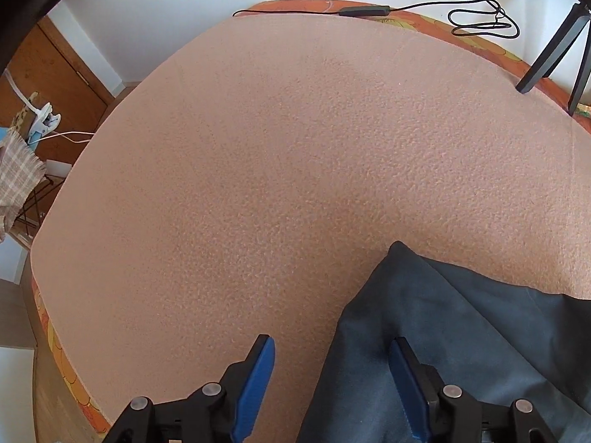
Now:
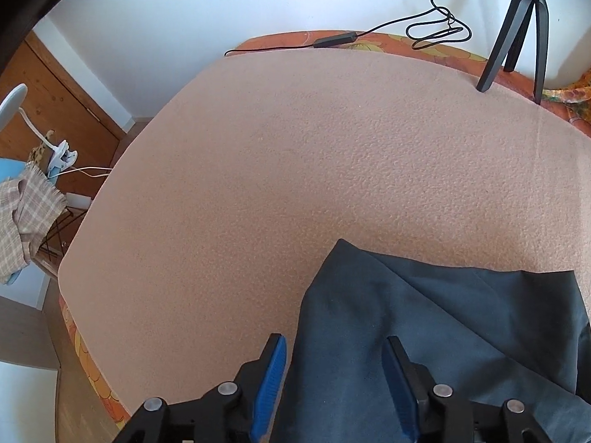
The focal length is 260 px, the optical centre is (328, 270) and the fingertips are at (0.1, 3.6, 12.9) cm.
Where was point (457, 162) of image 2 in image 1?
[504, 165]
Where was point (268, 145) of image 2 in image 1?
[289, 113]
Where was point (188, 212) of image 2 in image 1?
[186, 188]
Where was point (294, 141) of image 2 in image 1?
[323, 111]
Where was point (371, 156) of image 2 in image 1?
[416, 143]
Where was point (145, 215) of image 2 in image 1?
[130, 188]
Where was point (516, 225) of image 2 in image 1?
[557, 243]
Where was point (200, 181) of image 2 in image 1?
[200, 150]
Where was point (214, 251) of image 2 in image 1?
[216, 240]
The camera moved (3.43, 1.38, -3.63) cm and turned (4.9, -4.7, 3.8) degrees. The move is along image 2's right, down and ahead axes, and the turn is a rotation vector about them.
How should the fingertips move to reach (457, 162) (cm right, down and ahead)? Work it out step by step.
Match in image 1: (504, 165)
Lens distortion: too large to triangulate
Depth by eye ≈ 18.3 cm
Right of the camera ≈ 10.7 cm
Down from the camera ≈ -9.0 cm
From the fingertips = (right, down, depth) − fingertips = (10.7, -9.0, 18.3) − (0.1, 3.6, 12.9) = (10.6, -12.6, 5.4) cm
Between the fingers? no
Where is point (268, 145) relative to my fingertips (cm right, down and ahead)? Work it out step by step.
Match in image 1: (289, 113)
Lens distortion: significant, but it mostly cancels in the depth
With the camera's turn undone = (289, 113) rotated by (-4.9, 4.7, -3.8) degrees = (303, 145)
Disparity in x = 303 − 268 = 35 px
Pixels from centre = 303 − 328 = -25 px
Depth = (focal length × move right − pixels from centre × move ahead) / disparity = (260 × 3.43 − (-25) × (-3.63)) / 35 = (891.8 − 90.75) / 35 = 801.05 / 35 = 22.9 cm
Right of the camera ≈ -6.0 cm
Down from the camera ≈ -12.3 cm
From the fingertips = (right, down, depth) − fingertips = (-6.0, -12.3, 22.9) − (0.1, 3.6, 12.9) = (-6.1, -15.9, 10.0) cm
Between the fingers? no
